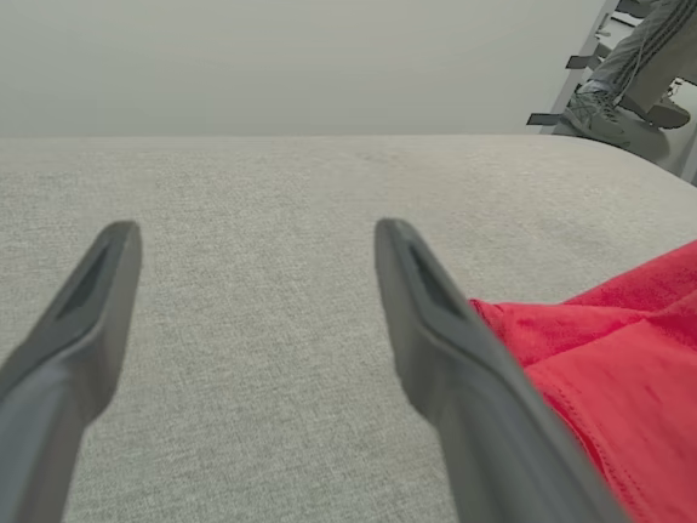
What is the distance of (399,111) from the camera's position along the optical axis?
80.9cm

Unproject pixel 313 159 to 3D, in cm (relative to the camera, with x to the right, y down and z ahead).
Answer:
(-2.7, -7.8, 44.9)

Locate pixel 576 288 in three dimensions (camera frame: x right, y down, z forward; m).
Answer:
(0.133, 0.014, 0.387)

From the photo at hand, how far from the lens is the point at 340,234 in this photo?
1.174ft

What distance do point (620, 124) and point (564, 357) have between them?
185.6 cm

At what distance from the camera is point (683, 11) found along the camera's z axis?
6.031 ft

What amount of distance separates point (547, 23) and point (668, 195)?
36.2cm

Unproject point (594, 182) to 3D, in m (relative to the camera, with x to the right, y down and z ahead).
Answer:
(0.211, -0.071, 0.561)

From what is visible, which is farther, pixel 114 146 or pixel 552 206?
pixel 552 206

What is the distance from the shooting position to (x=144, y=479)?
0.20 metres

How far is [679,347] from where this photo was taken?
308mm

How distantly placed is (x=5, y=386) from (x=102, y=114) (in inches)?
24.34

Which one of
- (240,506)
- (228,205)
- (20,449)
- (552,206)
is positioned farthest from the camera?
(552,206)

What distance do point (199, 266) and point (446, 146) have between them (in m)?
0.32

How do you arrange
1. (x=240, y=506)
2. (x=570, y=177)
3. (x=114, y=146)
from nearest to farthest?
(x=240, y=506) < (x=114, y=146) < (x=570, y=177)

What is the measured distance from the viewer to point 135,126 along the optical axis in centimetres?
64.0

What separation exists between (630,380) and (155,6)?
0.52m

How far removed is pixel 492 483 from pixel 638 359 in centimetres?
24.9

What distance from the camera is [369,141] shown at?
0.52 meters

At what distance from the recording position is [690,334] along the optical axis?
1.019ft

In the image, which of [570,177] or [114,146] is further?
[570,177]

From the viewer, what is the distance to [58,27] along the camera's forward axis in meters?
0.53

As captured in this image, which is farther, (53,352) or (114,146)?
(114,146)
